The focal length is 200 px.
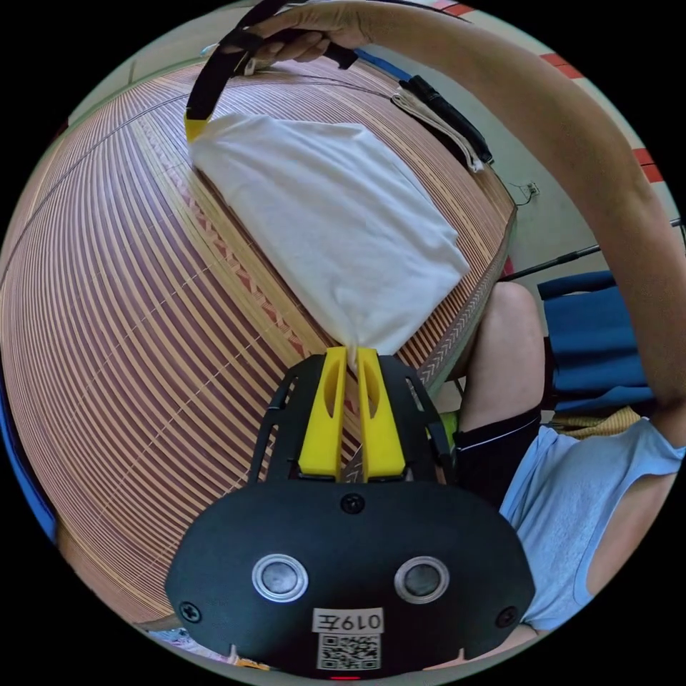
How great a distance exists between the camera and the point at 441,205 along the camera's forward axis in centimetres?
54.8

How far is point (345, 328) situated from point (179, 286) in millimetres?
268

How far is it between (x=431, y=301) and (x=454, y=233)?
224 millimetres

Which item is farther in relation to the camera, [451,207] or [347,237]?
[451,207]

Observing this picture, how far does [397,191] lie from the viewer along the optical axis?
1.269ft

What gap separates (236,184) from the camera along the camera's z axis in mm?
243

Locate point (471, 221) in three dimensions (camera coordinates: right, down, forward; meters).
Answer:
(0.515, -0.526, 0.643)

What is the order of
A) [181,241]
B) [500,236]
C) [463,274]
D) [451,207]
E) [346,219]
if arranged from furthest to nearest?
1. [500,236]
2. [451,207]
3. [463,274]
4. [346,219]
5. [181,241]

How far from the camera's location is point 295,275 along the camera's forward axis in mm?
305

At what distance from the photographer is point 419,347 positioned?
42.4cm

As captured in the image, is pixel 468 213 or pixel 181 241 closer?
pixel 181 241

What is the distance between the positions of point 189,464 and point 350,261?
42.6cm

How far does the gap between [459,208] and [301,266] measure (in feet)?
2.405

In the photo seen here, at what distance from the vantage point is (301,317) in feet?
1.009

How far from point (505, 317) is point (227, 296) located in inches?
33.23

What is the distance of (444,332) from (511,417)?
435mm

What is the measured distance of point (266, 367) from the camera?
27.5 cm

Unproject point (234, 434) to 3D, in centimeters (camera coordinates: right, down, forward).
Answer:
(-16.0, 12.0, 24.1)

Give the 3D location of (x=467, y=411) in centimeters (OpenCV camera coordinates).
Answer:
(50.5, 26.7, 73.9)

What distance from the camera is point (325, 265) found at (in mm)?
334

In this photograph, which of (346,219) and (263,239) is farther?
(346,219)

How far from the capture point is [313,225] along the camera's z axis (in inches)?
12.88

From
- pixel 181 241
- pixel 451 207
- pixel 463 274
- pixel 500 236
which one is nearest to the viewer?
pixel 181 241
